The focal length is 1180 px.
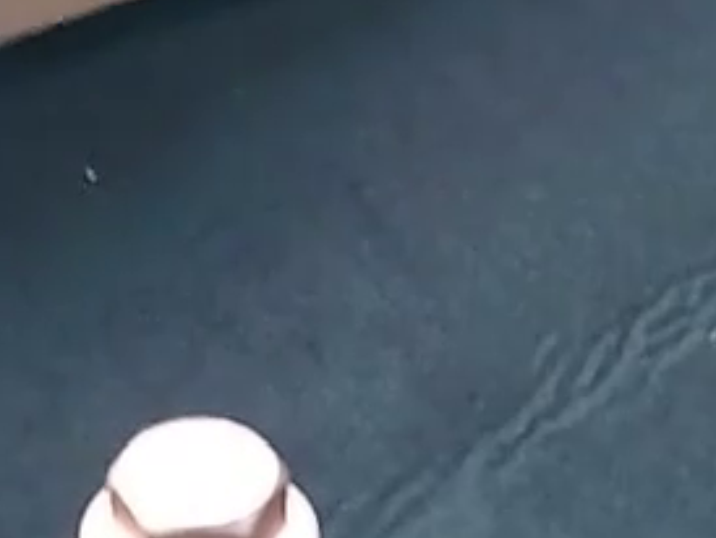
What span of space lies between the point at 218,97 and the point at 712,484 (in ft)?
0.62

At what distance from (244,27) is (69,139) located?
7.5 centimetres

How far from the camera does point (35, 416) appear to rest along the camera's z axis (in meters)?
0.30

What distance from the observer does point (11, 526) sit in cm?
28.3

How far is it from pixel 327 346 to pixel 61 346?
7.3 centimetres

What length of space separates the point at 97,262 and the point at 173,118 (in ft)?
0.20

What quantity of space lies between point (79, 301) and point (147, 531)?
234 mm

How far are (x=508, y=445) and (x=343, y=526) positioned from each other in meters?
0.05

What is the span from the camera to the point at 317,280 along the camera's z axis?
0.34 meters

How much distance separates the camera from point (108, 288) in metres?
0.33

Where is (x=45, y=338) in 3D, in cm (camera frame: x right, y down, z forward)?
(-8.5, 1.9, 31.8)

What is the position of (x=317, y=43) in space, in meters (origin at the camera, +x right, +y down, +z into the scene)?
(-0.014, -0.074, 0.400)

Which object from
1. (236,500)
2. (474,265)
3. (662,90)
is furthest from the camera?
(662,90)

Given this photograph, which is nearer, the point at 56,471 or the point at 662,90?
the point at 56,471

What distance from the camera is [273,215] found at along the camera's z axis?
0.35m

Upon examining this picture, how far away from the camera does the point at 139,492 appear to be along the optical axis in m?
0.10

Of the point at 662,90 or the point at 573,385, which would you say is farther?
the point at 662,90

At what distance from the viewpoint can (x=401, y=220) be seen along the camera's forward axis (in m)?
0.36

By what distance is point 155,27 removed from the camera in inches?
15.67

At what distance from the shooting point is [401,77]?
15.52 inches

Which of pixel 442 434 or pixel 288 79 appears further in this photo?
pixel 288 79

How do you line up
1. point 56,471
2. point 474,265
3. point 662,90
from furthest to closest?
point 662,90 > point 474,265 > point 56,471

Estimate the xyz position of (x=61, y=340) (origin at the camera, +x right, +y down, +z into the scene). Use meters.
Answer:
(-0.081, 0.019, 0.319)
